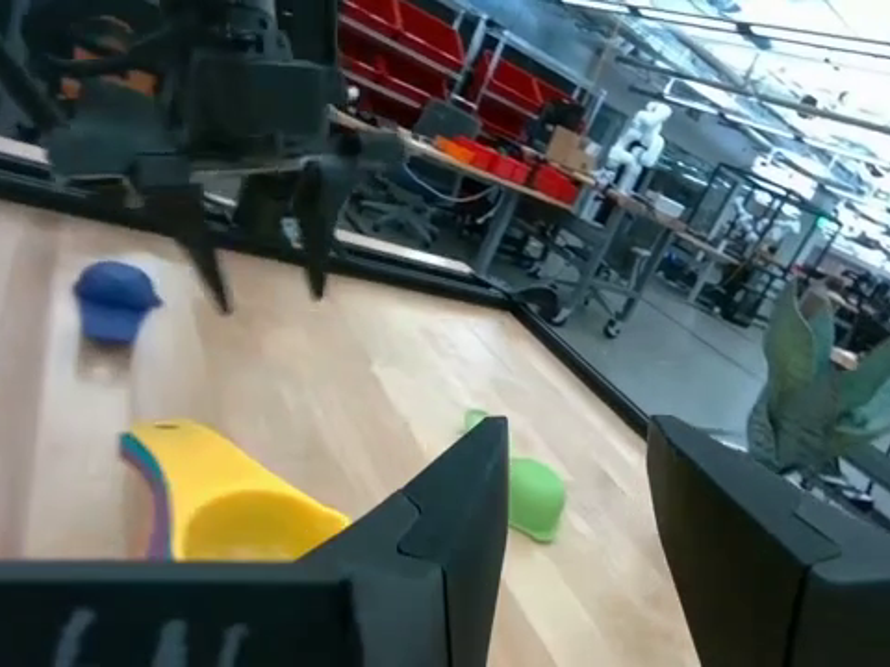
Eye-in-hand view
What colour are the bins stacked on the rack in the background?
Red

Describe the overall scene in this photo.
A robot gripper's dark jaws are in the foreground above a light wooden tabletop holding a few colourful plastic scoop-like items, with another dark gripper near the top left. Behind the table is a workshop or lab with desks, chairs, red bins on racks and a white robot arm. A green leafy plant stands at the right.

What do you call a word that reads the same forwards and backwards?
A palindrome

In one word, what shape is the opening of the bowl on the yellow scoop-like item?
Round

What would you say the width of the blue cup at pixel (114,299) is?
roughly 5.3 centimeters

